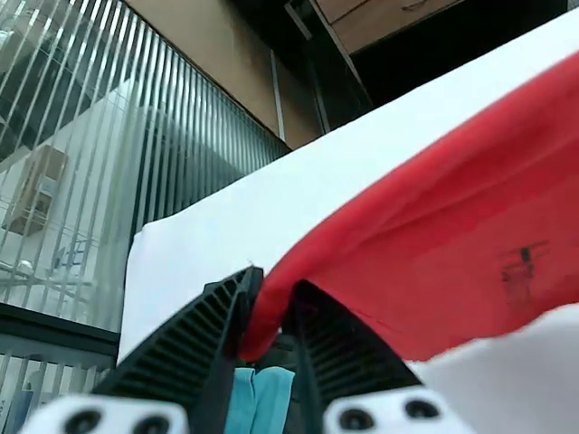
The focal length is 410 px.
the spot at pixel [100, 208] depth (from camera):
85.6 cm
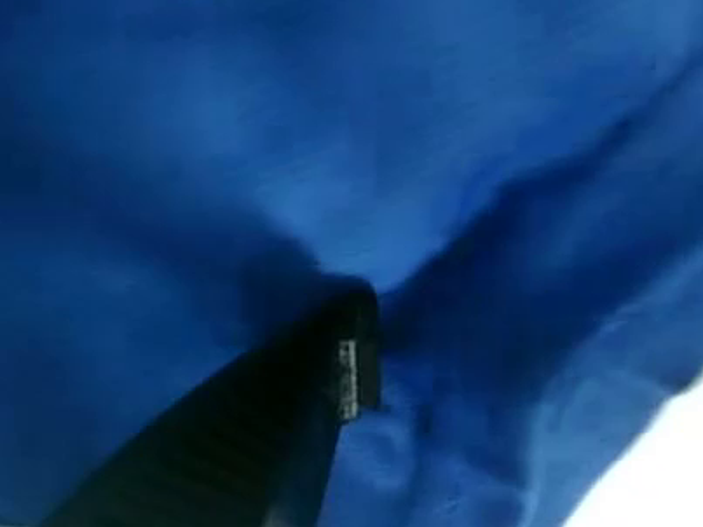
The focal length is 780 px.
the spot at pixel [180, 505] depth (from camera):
9.0 cm
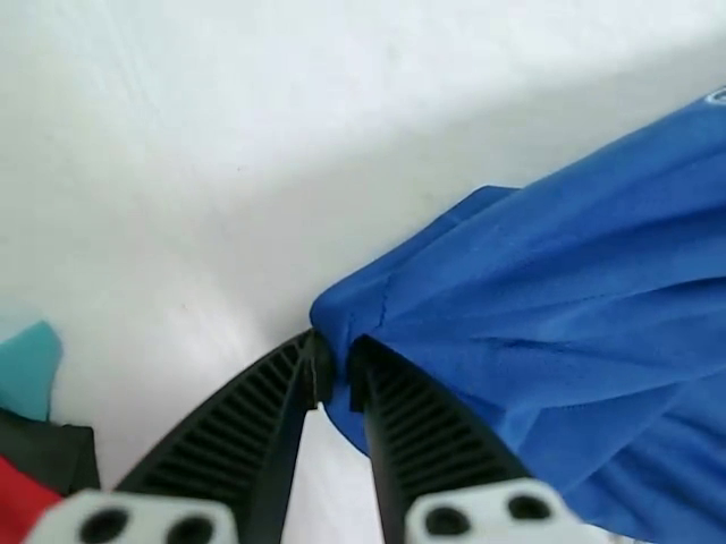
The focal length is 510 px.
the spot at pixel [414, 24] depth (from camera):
15.0 cm
